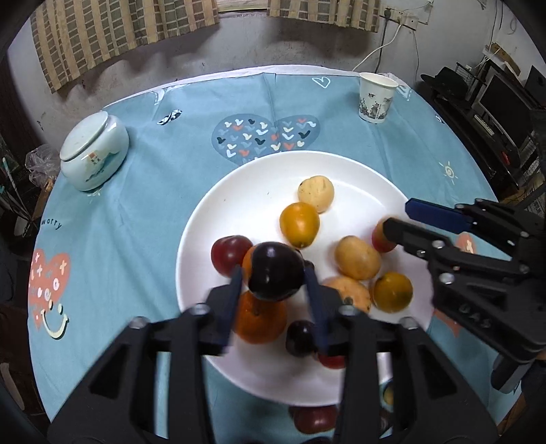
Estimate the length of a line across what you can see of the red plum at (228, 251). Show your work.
Actual span: about 3.7 cm
Opposite edges: (217, 272), (238, 234)
Apparent span = sqrt((238 - 217)^2 + (272 - 234)^2) = 43 px
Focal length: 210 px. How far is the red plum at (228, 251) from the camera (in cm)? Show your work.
Distance = focal length * actual span / apparent span = 210 * 3.7 / 43 = 18.1 cm
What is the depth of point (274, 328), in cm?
14.0
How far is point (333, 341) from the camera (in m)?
0.07
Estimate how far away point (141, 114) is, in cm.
33.2
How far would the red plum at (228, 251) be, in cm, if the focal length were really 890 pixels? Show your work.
Distance = focal length * actual span / apparent span = 890 * 3.7 / 43 = 76.6 cm
